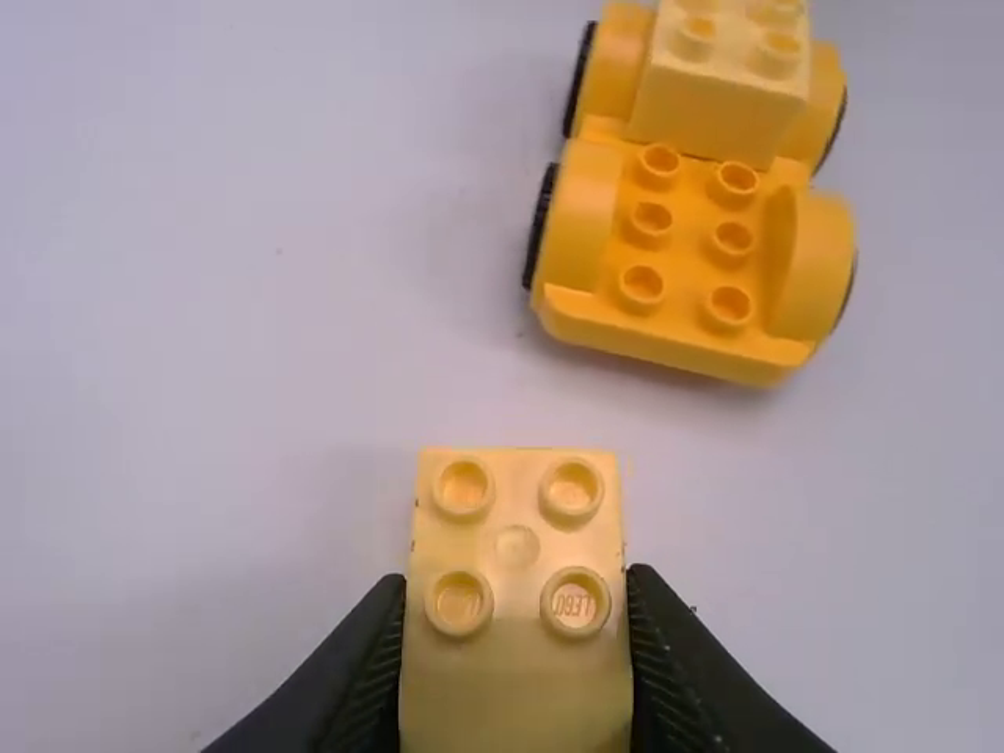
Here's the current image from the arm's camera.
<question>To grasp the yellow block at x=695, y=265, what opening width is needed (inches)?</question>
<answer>Edge to edge, the yellow block at x=695, y=265 spans 2.2 inches.</answer>
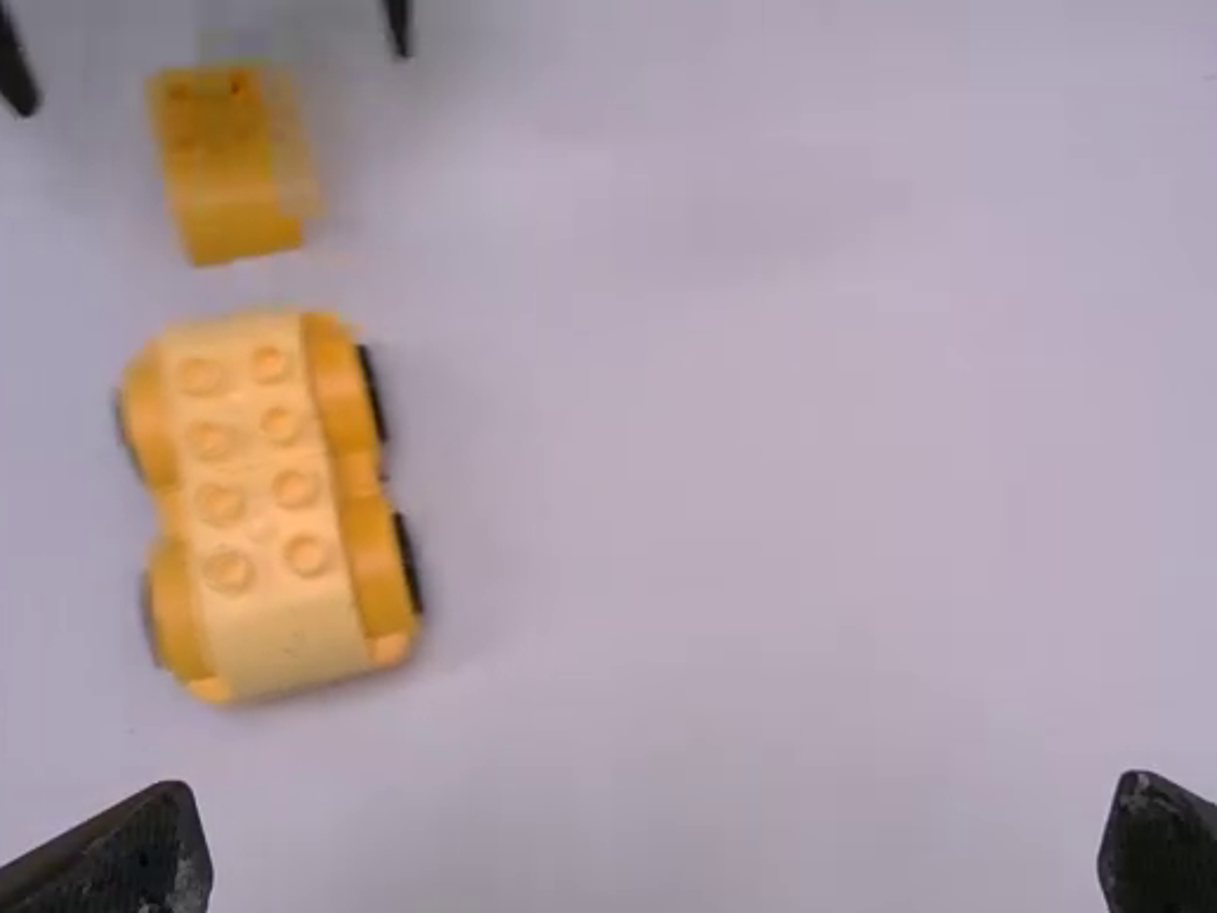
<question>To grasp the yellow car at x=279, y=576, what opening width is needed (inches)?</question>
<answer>Edge to edge, the yellow car at x=279, y=576 spans 2.0 inches.</answer>
